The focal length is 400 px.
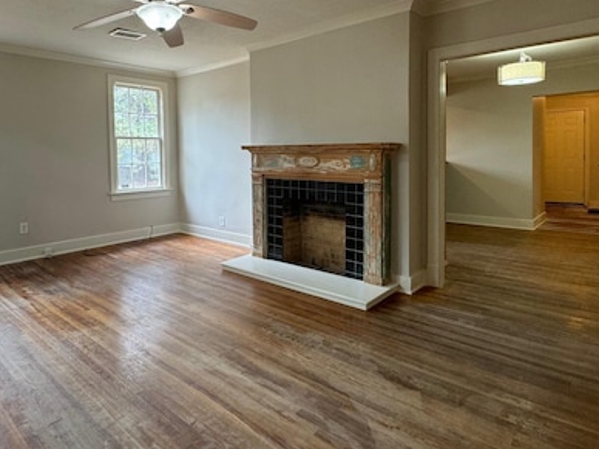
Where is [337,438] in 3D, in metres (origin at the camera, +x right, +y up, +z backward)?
(0.14, -0.95, -2.00)

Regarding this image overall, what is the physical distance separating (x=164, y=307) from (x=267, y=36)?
120 inches

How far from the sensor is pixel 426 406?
2298 mm

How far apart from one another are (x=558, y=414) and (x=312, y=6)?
3.25 m

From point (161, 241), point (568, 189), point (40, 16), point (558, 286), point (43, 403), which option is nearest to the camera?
point (43, 403)

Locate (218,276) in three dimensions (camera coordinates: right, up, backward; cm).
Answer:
(-89, -52, -419)

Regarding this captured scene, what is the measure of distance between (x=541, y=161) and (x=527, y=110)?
118 centimetres

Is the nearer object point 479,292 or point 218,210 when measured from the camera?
point 479,292

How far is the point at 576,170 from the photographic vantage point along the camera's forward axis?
29.9 feet

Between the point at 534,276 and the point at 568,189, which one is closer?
the point at 534,276

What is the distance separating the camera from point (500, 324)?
11.0 ft

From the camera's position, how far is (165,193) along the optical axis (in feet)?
20.0

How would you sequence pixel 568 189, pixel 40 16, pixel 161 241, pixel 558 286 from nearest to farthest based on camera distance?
pixel 40 16 < pixel 558 286 < pixel 161 241 < pixel 568 189

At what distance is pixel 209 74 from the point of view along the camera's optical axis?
5520 millimetres

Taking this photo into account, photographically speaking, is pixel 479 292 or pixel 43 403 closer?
pixel 43 403

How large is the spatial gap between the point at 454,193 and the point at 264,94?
4.37 m

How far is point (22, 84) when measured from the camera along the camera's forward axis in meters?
4.20

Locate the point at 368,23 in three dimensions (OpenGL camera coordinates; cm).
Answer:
(61, 188, -363)

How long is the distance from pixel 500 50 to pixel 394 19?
2.94ft

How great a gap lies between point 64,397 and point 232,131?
13.1 feet

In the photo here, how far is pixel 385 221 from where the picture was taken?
378 cm

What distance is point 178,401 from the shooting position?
217 centimetres

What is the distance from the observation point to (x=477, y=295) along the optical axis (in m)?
3.94
